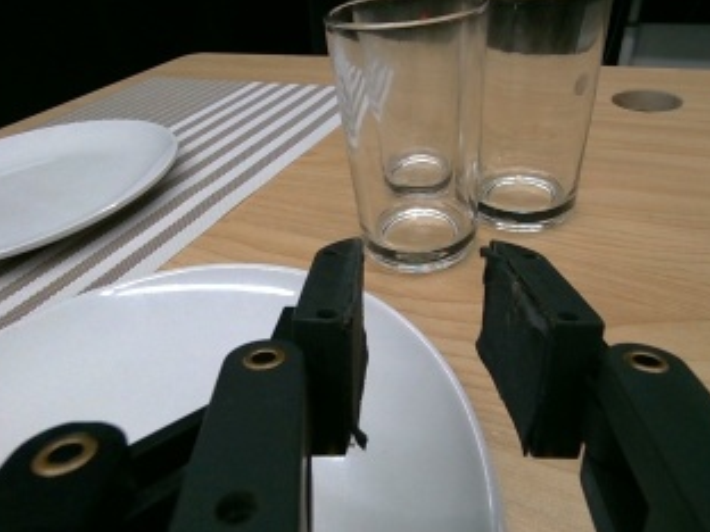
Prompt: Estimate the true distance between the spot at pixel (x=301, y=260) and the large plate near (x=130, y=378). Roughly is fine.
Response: Roughly 96 millimetres in a straight line.

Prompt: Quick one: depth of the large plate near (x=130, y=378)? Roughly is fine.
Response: The camera is 193 millimetres from the large plate near (x=130, y=378).

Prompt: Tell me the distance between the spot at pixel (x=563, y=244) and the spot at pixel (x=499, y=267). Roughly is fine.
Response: About 158 millimetres, straight-line.

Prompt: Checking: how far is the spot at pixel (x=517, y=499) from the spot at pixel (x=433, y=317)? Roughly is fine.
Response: About 82 millimetres apart.

